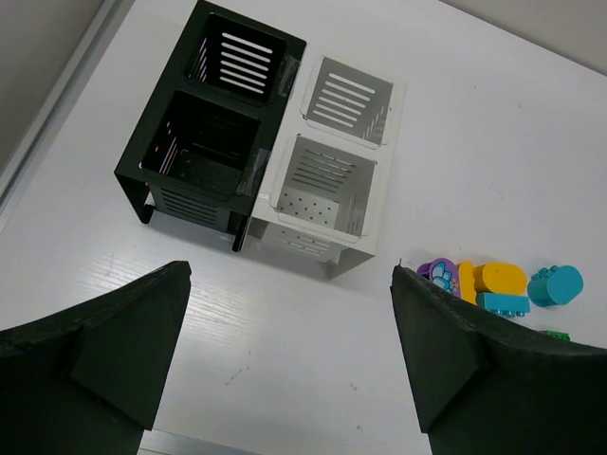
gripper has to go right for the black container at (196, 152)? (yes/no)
No.

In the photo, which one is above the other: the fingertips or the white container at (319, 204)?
The white container at (319, 204).

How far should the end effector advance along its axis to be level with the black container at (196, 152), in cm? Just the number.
23.6

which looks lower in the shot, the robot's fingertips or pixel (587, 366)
Pixel (587, 366).

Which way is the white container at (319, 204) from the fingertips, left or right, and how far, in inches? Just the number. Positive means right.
0.9

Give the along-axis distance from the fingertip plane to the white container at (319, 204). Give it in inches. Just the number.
8.4

